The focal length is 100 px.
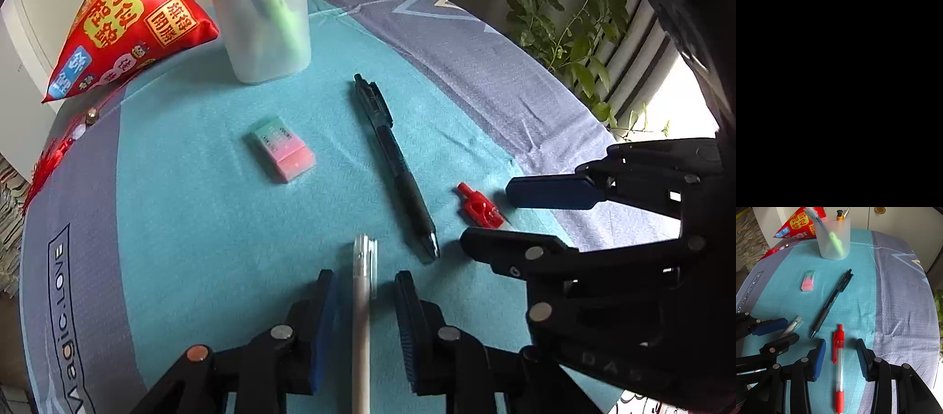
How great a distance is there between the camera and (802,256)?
22.3 centimetres

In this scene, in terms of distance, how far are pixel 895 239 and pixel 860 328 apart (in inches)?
14.99

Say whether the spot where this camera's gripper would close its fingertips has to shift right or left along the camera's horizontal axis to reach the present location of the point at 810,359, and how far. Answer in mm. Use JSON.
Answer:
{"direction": "left", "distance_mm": 30}

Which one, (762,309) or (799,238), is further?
(799,238)

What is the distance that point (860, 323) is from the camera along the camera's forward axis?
0.440 feet

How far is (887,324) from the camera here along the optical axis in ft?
0.431

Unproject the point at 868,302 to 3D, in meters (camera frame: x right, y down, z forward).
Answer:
(0.046, -0.013, 0.149)

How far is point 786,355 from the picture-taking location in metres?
0.120

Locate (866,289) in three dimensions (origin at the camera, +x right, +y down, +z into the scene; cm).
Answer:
(4.7, -3.6, 16.0)

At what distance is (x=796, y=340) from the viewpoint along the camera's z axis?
0.125 metres

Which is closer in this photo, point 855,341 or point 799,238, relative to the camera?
point 855,341

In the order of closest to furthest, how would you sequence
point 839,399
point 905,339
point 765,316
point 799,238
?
point 839,399
point 905,339
point 765,316
point 799,238

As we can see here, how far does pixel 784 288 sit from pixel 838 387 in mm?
198

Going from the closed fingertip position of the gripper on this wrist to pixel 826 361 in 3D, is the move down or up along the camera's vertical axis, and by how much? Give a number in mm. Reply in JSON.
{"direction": "down", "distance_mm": 24}

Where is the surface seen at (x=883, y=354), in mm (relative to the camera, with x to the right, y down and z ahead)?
(59, 58, 113)

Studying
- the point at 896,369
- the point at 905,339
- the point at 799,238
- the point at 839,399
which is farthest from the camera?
the point at 799,238

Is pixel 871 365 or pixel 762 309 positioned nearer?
pixel 871 365

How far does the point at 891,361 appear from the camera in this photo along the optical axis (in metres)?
0.107

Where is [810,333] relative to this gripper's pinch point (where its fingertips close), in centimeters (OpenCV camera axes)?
(-4.4, -1.0, 0.6)

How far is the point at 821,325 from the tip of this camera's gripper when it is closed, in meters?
0.037

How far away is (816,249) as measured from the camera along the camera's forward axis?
0.231m

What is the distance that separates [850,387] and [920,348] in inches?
4.82

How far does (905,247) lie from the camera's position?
23.5cm

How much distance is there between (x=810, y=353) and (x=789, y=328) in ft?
0.224

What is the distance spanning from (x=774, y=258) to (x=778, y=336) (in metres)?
0.271

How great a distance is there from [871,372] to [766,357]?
0.101m

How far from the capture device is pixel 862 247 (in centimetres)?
22.0
